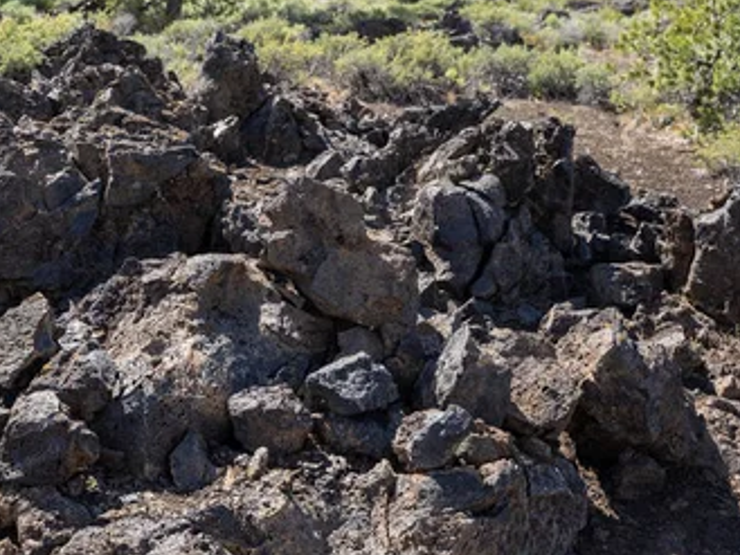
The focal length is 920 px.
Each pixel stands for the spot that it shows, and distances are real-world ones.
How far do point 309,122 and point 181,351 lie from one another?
4790mm

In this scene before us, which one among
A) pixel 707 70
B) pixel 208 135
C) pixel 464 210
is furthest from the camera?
pixel 707 70

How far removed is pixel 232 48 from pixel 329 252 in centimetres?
458

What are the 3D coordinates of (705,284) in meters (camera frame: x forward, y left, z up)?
(7.45, -2.56, -0.05)

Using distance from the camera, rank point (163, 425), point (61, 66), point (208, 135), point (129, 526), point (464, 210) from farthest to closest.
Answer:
1. point (61, 66)
2. point (208, 135)
3. point (464, 210)
4. point (163, 425)
5. point (129, 526)

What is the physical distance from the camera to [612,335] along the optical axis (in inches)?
211

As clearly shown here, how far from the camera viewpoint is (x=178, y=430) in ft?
14.3

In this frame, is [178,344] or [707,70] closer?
[178,344]

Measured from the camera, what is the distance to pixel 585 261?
7.63 metres

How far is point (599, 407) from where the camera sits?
526 cm

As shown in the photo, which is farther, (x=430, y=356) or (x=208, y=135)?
(x=208, y=135)

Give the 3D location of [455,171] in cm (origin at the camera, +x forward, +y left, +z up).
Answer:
(730, -65, 82)

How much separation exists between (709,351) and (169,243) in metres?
4.02

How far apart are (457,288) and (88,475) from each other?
3250 mm

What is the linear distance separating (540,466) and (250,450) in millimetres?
1428

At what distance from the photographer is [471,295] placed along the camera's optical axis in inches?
262

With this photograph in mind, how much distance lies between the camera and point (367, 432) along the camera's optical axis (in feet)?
14.7

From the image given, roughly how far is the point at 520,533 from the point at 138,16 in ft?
58.9

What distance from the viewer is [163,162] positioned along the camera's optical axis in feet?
19.6

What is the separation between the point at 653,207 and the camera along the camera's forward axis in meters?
8.58

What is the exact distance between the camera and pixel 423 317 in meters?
5.77

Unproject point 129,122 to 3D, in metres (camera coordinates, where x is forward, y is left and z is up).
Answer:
(7.04, 1.87, 1.21)

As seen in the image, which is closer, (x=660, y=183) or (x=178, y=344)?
(x=178, y=344)
